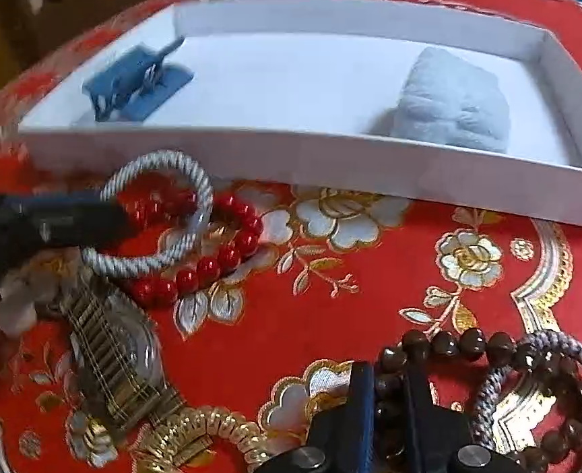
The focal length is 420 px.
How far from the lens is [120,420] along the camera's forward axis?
118mm

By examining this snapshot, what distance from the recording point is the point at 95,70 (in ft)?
0.894

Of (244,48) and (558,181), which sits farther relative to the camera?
(244,48)

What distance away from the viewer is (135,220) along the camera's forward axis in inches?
7.05

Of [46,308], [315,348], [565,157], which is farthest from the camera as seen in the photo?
[565,157]

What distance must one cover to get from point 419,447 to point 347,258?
0.300 ft

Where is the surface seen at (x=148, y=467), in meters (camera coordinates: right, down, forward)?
(-0.049, 0.070, 0.111)

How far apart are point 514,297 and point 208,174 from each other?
148 millimetres

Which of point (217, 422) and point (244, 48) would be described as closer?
point (217, 422)

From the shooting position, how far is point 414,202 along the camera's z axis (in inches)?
7.01

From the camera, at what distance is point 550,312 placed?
132 millimetres

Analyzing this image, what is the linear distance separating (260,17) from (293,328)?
0.296 m

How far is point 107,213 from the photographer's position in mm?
158

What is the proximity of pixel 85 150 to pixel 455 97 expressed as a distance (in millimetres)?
187

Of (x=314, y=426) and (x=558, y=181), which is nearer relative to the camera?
(x=314, y=426)

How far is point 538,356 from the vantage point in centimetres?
11.3

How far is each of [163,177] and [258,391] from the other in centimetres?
12.6

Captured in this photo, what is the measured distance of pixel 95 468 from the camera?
0.112 m

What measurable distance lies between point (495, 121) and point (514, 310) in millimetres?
76

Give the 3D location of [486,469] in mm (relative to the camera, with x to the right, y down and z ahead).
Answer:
(36, 45, 64)

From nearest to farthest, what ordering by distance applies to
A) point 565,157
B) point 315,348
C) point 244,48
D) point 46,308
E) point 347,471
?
1. point 347,471
2. point 315,348
3. point 46,308
4. point 565,157
5. point 244,48

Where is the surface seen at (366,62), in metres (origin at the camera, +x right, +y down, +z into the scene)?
(0.050, -0.127, 0.280)

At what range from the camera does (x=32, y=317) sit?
0.504 feet
